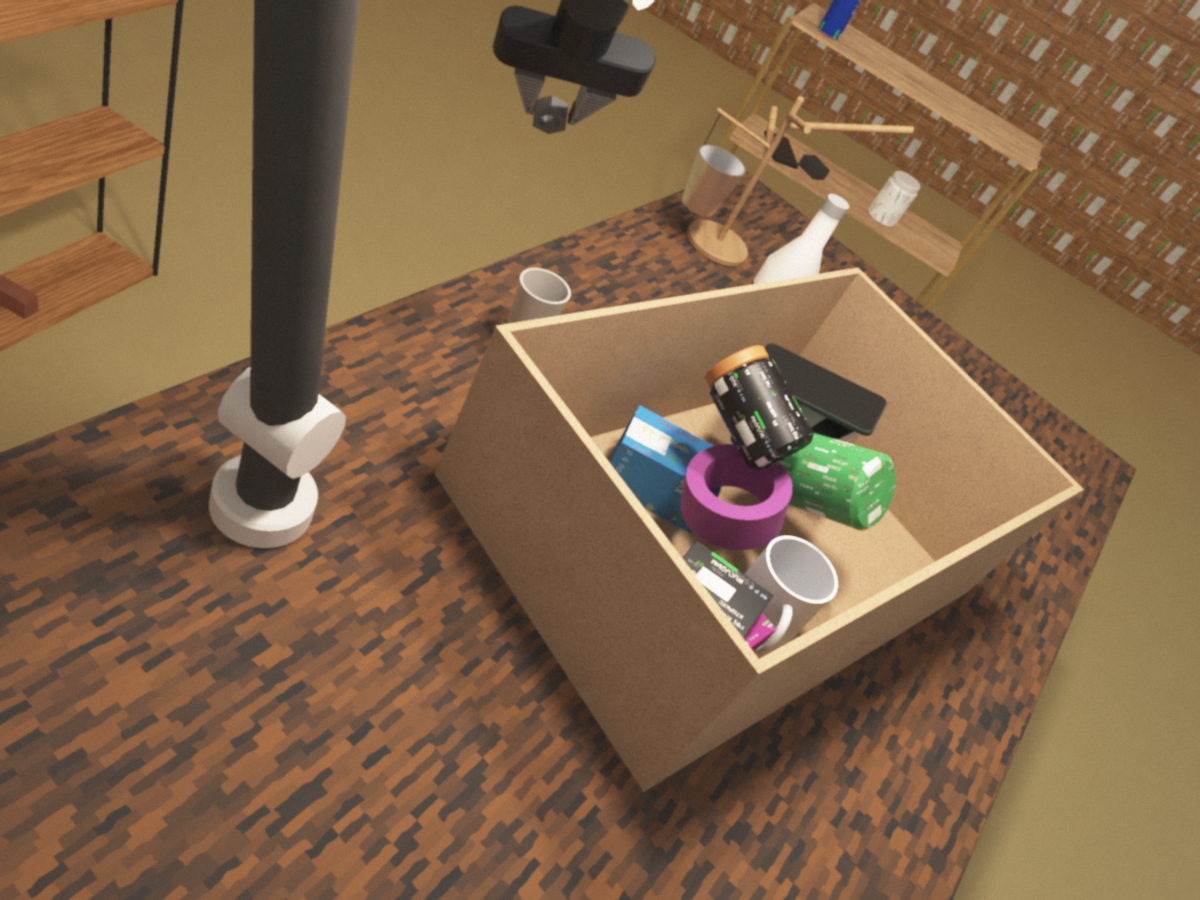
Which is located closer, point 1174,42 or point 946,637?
point 946,637

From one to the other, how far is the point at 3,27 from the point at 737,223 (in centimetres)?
118.7

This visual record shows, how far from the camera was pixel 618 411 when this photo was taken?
3.855 ft

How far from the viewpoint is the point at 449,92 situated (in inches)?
123.04

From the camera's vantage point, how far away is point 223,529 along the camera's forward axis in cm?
89.2

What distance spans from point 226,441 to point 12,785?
37.7cm

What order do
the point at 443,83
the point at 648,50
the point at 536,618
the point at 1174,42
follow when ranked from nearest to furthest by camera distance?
1. the point at 648,50
2. the point at 536,618
3. the point at 443,83
4. the point at 1174,42

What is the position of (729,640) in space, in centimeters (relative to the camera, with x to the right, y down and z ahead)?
(10.3, 15.1, 76.1)

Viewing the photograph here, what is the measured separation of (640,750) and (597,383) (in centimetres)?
41.1

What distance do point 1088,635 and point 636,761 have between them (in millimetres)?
2047

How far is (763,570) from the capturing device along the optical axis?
3.286 ft

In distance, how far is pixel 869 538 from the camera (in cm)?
126.4

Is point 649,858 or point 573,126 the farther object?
point 573,126

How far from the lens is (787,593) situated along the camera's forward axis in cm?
98.2

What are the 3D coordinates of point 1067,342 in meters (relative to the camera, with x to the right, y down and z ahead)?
(1.803, -0.414, 3.696)

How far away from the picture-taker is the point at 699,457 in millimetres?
1050

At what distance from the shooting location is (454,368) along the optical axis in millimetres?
1177
